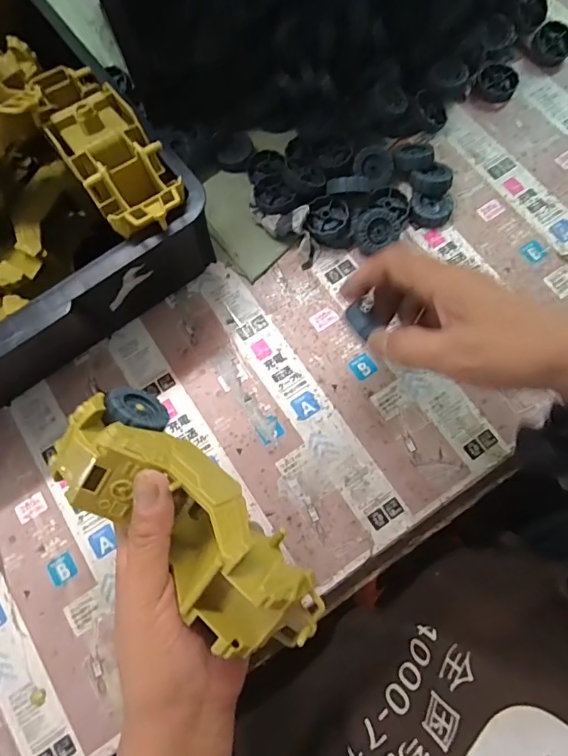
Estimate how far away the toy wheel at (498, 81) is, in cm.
46.3
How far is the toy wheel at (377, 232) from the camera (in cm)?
41.5
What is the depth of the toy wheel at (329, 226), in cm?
42.3
